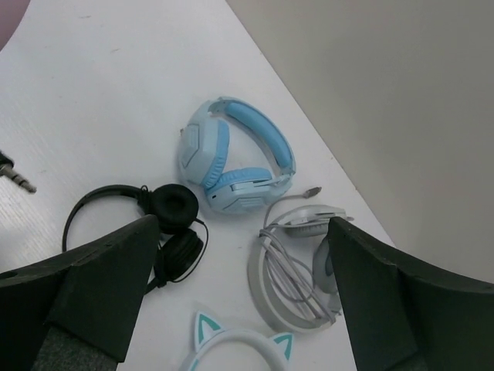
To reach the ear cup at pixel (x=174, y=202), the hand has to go left.
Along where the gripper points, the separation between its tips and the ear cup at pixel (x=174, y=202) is 0.16 m.
